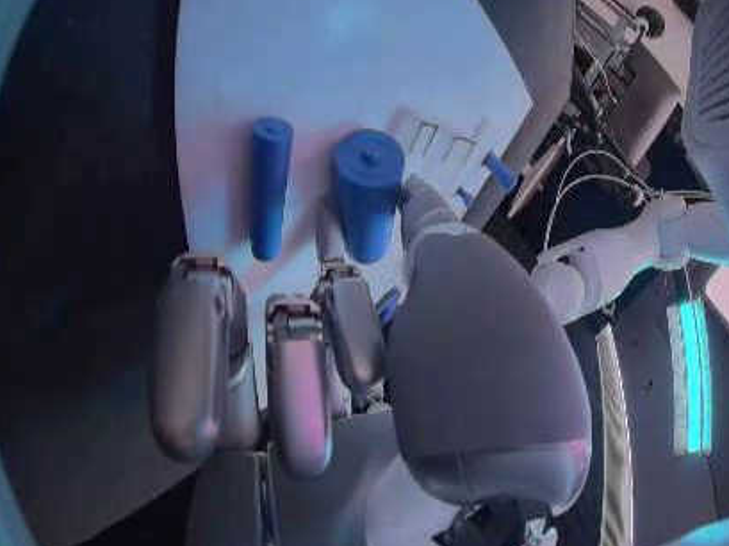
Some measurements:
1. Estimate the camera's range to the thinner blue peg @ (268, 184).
7.6 centimetres
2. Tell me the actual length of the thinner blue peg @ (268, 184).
4.8 centimetres
